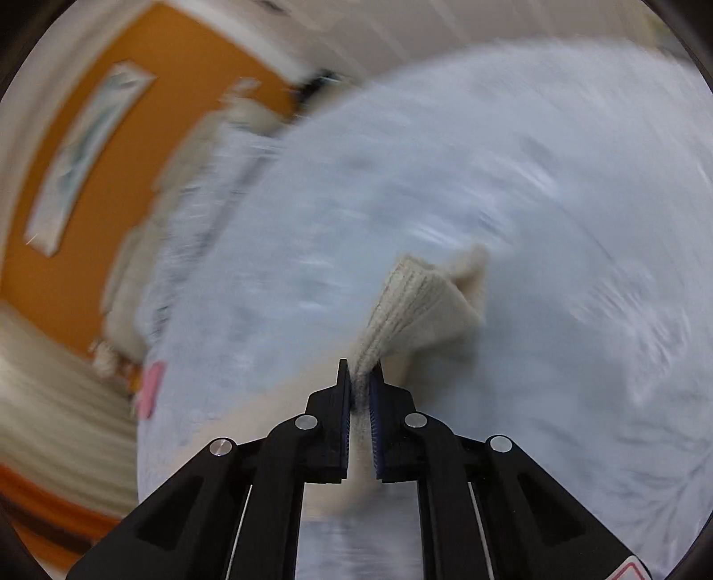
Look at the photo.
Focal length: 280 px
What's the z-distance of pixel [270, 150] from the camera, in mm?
1103

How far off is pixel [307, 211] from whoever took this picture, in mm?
448

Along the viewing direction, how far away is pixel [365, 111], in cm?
54.7

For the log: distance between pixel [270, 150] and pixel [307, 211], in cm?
91.0

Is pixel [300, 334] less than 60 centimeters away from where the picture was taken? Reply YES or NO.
YES.

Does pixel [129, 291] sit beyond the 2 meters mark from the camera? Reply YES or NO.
NO.

